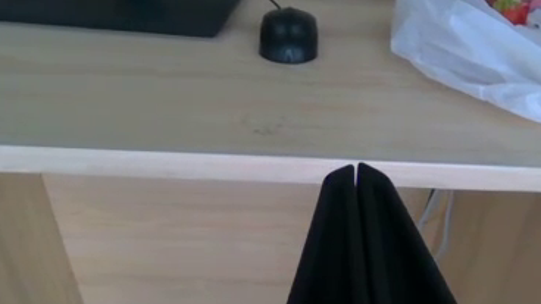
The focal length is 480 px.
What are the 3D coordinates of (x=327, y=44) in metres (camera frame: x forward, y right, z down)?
(0.431, 0.051, -0.094)

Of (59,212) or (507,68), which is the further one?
(59,212)

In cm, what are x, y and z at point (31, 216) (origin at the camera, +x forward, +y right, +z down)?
(81.4, -39.2, 11.0)

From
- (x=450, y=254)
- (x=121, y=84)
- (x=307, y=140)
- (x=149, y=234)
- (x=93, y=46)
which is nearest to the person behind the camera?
(x=307, y=140)

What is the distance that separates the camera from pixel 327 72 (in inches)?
15.10

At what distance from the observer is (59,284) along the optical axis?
90.2 cm

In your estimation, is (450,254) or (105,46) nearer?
(105,46)

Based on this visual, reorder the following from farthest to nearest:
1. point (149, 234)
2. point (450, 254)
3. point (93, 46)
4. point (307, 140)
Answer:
point (149, 234)
point (450, 254)
point (93, 46)
point (307, 140)

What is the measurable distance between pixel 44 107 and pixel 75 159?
0.206 ft

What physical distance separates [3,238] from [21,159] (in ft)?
1.74

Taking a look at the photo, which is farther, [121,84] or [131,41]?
[131,41]

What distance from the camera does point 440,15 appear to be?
35.7cm

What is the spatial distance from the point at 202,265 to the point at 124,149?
699mm

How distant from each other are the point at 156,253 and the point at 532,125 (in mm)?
766

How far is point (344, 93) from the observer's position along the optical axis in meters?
0.35

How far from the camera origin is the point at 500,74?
13.01 inches

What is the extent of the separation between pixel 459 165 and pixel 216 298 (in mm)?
822

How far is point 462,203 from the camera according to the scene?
0.73 m

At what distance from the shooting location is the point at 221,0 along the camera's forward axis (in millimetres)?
502

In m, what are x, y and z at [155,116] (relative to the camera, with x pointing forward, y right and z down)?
(0.323, -0.075, -0.022)

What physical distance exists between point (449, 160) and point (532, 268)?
13.56 inches

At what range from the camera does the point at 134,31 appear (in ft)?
1.48

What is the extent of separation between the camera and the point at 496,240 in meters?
0.62
